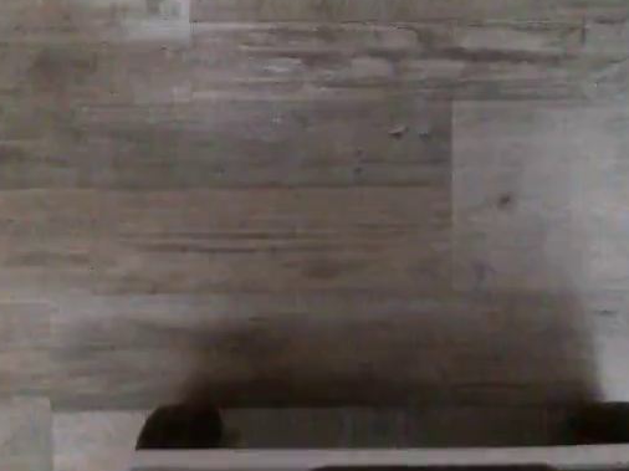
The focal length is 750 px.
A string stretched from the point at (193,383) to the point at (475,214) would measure 32.0cm.
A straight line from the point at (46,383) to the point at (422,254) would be 38.5cm long.
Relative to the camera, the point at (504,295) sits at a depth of 72.5cm.
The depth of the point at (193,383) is 73.9cm.
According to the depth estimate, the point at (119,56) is 71.8cm from the camera.
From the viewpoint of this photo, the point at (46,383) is 74.3cm away.
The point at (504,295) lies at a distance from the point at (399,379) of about 13.1cm.
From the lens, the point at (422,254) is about 72.4cm away.
